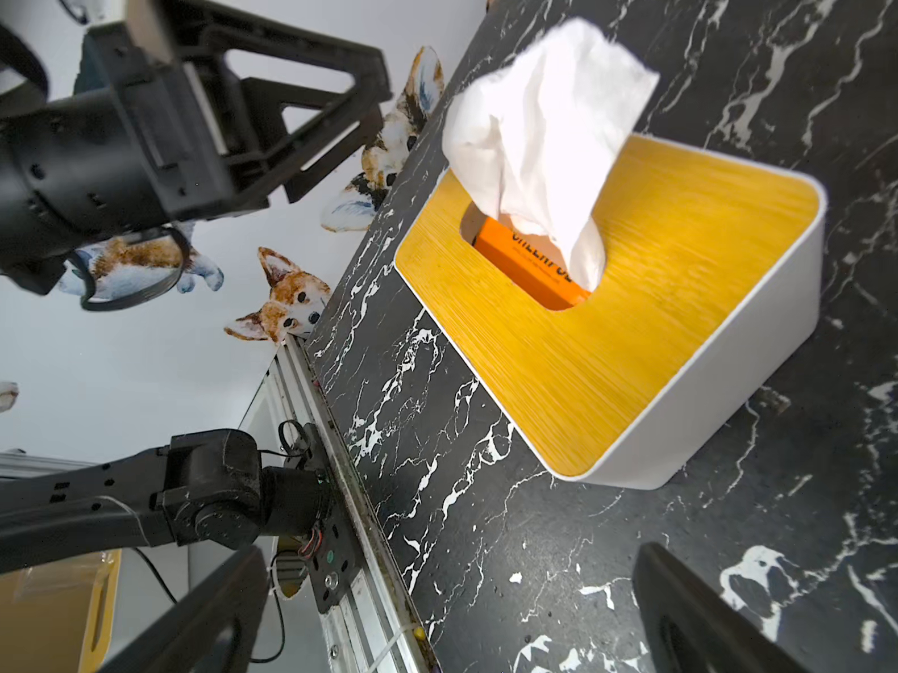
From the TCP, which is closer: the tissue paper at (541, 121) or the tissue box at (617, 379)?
the tissue box
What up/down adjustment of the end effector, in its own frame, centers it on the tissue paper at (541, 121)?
up 0.094 m
